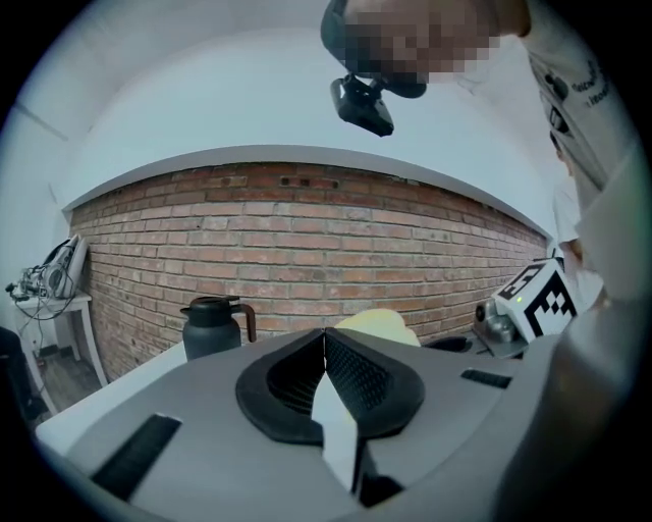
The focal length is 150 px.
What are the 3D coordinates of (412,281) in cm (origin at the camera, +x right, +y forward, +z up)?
(35.2, 57.5, -9.5)

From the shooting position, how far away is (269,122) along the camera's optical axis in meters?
0.400

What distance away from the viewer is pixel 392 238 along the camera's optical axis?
1.903ft

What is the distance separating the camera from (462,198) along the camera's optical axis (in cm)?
65.4

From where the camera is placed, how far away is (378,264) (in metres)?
0.564

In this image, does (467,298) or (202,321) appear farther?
(467,298)

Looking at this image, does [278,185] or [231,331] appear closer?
[231,331]

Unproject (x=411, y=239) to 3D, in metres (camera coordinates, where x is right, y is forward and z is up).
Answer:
(0.355, 0.589, 0.081)

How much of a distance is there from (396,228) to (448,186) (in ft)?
1.144

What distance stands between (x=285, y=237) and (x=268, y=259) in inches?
3.93

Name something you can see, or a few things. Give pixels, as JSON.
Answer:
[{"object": "bread", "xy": [374, 324]}]

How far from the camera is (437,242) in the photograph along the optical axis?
0.606 metres

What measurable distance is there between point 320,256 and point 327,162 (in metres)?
0.344

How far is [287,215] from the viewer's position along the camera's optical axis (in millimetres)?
539

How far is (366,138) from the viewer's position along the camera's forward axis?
0.438 meters

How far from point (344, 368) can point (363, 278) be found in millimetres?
495

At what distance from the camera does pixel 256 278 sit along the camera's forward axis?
508 millimetres

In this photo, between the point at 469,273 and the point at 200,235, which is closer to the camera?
the point at 200,235
